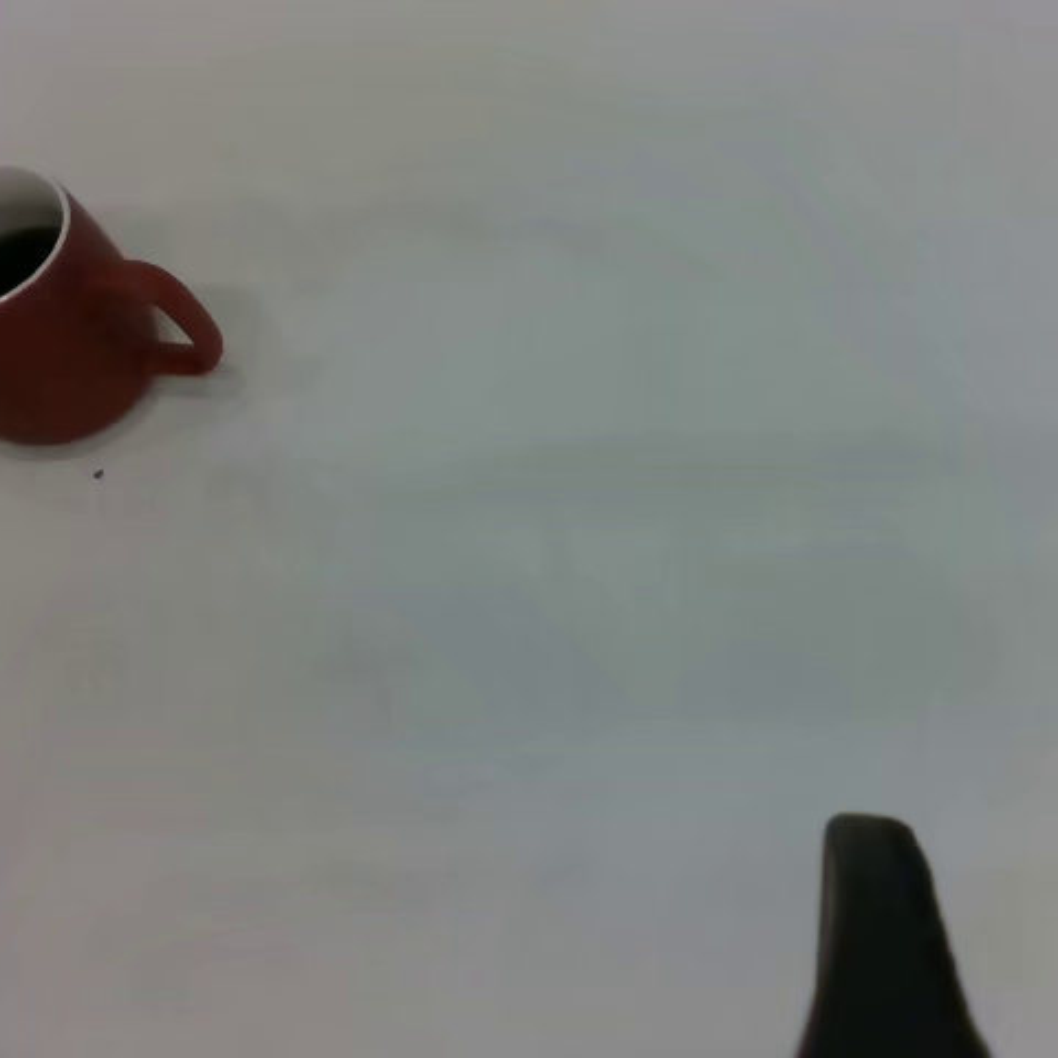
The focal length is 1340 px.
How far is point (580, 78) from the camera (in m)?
0.67
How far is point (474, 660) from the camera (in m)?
0.52
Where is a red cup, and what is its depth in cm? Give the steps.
Pixel: (29, 331)
Endpoints: (77, 199), (77, 439)
Span in the image = 439 - 199 = 240 px
True span ~ 10.2 cm
Depth = focal length * true span / span in the image = 1340 * 10.2 / 240 = 56.9 cm
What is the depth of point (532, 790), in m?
0.49
